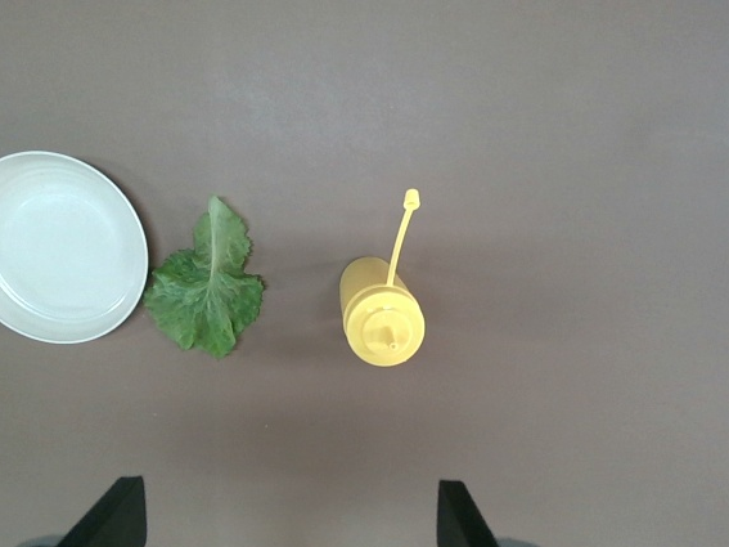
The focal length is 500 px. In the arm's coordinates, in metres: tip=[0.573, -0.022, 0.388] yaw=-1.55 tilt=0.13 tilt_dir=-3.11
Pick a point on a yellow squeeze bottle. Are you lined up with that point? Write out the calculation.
Yellow squeeze bottle: pixel (382, 314)
Spot straight below the gripper: (314, 279)
Offset right in the picture ≈ 0.055 m
Offset up in the picture ≈ 0.003 m
Picture right, in the arm's axes = (cos(yaw), sin(yaw)) = (cos(-1.55), sin(-1.55)) = (0.021, -1.000)
Picture up, in the arm's axes = (-sin(yaw), cos(yaw)) = (1.000, 0.021)
Move = offset right × picture right + offset up × picture up = 0.055 × (0.021, -1.000) + 0.003 × (1.000, 0.021) = (0.004, -0.055) m
Goal = tip + move = (0.573, -0.022) + (0.004, -0.055) = (0.577, -0.077) m
Length of the move = √(0.004² + (-0.055)²) = 0.055 m
Lined up (within 0.02 m)? 0.055 ≥ 0.02, so no
